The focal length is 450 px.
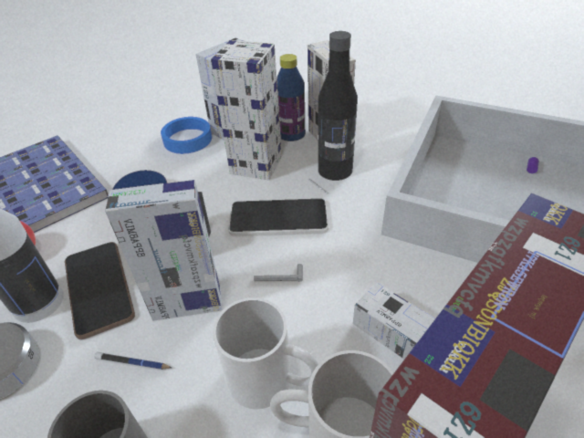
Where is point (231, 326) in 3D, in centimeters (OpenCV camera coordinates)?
(-6.4, 11.3, 47.2)

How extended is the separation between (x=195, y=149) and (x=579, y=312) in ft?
2.310

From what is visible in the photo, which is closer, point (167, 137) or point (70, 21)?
point (167, 137)

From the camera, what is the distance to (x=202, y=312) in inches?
22.27

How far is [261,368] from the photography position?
0.420 m

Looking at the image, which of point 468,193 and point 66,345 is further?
point 468,193

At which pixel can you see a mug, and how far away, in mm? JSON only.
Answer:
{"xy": [338, 396], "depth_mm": 475}

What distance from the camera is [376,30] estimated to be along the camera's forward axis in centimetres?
122.1

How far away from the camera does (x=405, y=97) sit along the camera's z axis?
3.117 feet

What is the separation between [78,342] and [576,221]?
1.738 ft

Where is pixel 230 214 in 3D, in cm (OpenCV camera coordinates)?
(-9.5, -0.6, 69.0)

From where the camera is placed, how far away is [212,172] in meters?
0.781

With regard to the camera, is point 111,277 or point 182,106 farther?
point 182,106

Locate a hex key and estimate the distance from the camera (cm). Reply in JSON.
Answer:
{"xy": [283, 276], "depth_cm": 59.7}

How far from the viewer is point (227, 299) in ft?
1.909

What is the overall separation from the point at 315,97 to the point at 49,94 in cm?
63.7

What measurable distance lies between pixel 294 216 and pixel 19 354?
0.387 metres

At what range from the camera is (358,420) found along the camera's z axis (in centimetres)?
46.0

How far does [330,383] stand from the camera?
1.469ft
